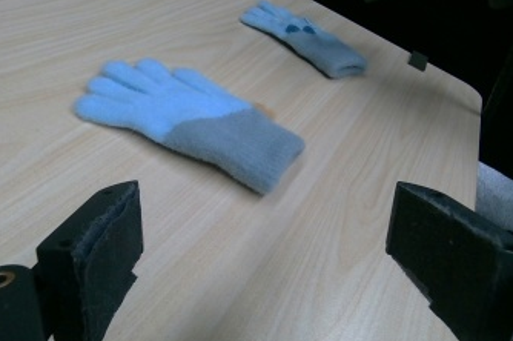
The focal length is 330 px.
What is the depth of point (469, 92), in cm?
38.2
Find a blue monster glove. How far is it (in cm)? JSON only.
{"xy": [149, 99], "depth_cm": 20.2}
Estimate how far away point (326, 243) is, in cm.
18.0
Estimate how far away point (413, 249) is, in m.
0.085
